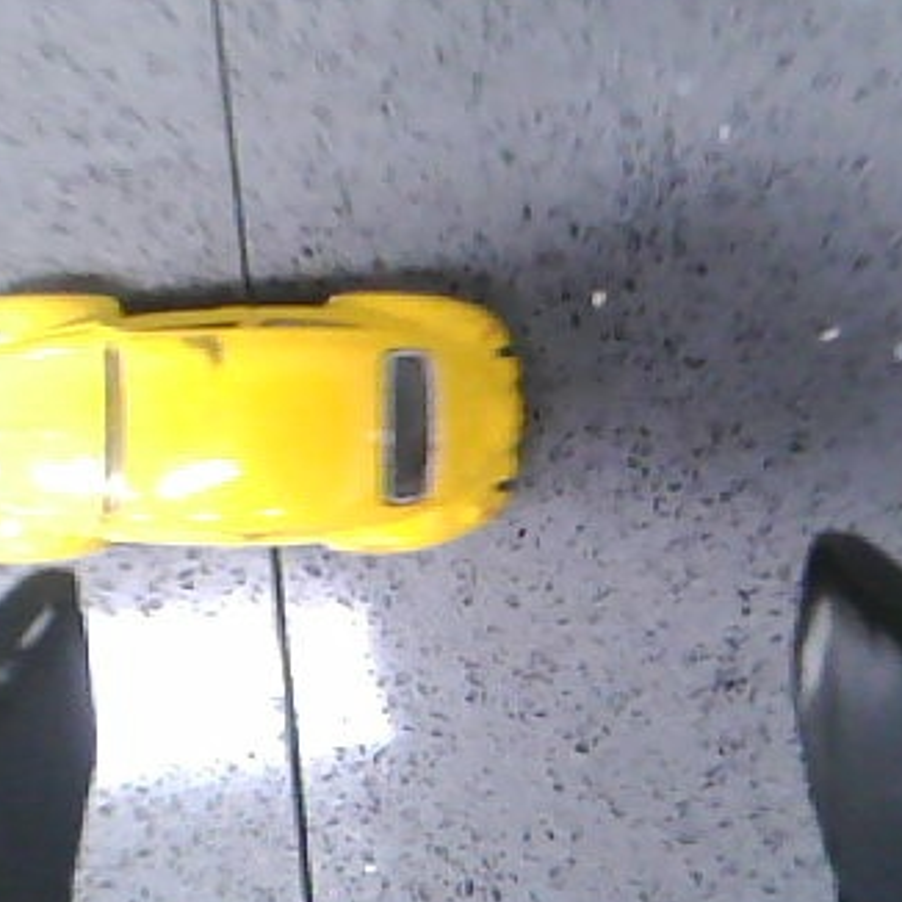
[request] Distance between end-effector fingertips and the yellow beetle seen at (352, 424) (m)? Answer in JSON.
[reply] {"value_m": 0.111}
